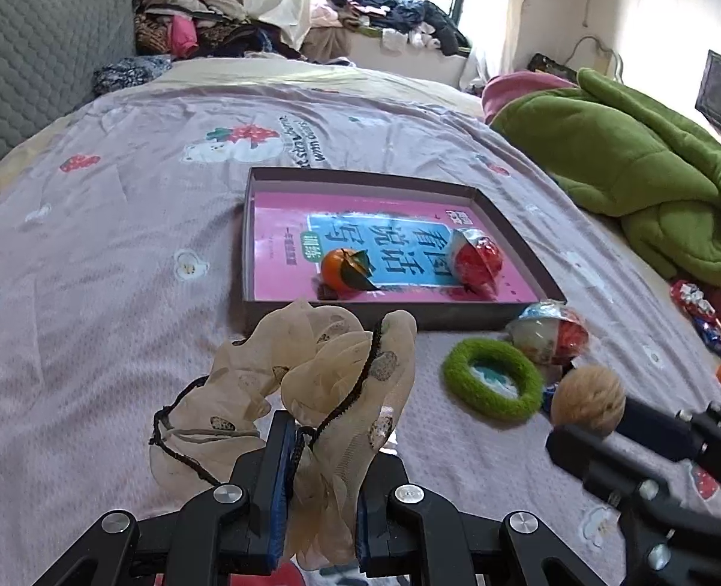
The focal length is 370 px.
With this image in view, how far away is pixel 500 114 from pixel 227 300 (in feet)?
2.724

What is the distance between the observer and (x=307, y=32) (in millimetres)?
2065

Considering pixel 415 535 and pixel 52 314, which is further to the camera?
pixel 52 314

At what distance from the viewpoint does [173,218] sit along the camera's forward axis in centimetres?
34.3

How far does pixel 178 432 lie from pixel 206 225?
280 mm

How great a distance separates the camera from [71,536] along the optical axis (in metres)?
0.115

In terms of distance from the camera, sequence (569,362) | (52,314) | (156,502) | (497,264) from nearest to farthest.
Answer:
1. (156,502)
2. (52,314)
3. (569,362)
4. (497,264)

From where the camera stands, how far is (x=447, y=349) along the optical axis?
0.934 ft

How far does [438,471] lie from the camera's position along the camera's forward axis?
0.200m

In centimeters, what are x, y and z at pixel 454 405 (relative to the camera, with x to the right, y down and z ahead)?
(6.5, 7.6, 24.0)

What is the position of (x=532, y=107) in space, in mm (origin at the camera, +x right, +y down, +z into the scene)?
(420, -450, 740)

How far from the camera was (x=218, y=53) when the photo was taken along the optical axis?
1.417 meters

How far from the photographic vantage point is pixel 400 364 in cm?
9.5

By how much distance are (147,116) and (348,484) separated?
2.416 feet

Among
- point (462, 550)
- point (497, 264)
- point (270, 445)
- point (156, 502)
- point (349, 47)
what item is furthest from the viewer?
point (349, 47)

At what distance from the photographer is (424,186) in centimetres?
46.8

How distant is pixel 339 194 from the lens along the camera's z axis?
0.440 metres

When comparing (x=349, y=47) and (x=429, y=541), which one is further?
(x=349, y=47)

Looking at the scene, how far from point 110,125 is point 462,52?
2.897 metres

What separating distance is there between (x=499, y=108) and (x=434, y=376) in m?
0.852

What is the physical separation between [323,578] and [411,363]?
0.129m

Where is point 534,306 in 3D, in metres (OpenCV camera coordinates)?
(0.146, 0.008, 0.287)
